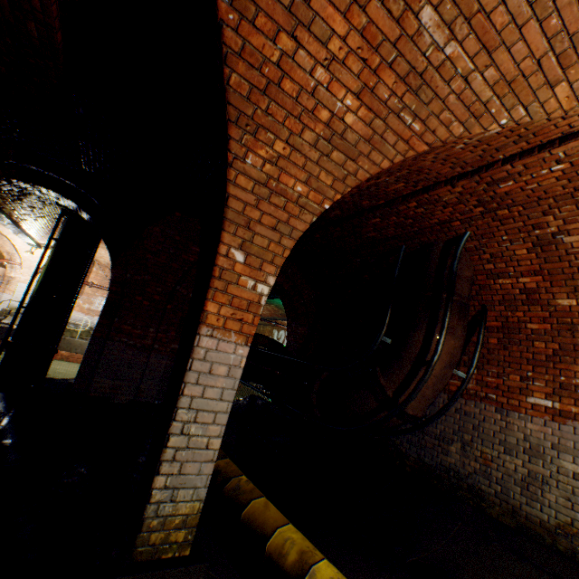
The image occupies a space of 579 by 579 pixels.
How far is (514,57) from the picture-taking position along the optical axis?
6.93 feet

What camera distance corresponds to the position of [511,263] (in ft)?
14.4

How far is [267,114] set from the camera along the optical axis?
7.07 ft

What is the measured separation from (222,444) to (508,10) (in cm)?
762

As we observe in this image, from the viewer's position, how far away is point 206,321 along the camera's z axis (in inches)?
89.6

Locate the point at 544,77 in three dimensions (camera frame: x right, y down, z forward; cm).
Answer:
(195, -162, 221)

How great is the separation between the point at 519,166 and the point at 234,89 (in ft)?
9.79

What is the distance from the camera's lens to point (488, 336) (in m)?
4.98

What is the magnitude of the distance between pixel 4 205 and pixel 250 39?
11911 mm

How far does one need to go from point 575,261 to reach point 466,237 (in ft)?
4.28

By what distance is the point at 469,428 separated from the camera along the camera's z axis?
491 centimetres

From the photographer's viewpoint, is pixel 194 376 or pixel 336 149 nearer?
pixel 194 376

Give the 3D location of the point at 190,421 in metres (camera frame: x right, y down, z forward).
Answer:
(-0.75, 1.00, 2.20)

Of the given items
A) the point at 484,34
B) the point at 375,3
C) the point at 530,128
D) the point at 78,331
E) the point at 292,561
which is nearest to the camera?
the point at 375,3

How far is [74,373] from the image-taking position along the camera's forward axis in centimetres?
1586

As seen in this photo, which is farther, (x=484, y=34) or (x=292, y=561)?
(x=292, y=561)

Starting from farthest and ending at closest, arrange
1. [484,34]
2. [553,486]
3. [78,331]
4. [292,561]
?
1. [78,331]
2. [553,486]
3. [292,561]
4. [484,34]

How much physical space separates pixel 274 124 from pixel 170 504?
9.57 ft

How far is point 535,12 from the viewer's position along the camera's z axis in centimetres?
189

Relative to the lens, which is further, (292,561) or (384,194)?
(384,194)

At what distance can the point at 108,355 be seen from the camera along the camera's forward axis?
590 cm

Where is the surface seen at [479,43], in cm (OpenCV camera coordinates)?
(135, -174, 205)

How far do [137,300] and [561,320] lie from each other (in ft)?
24.6
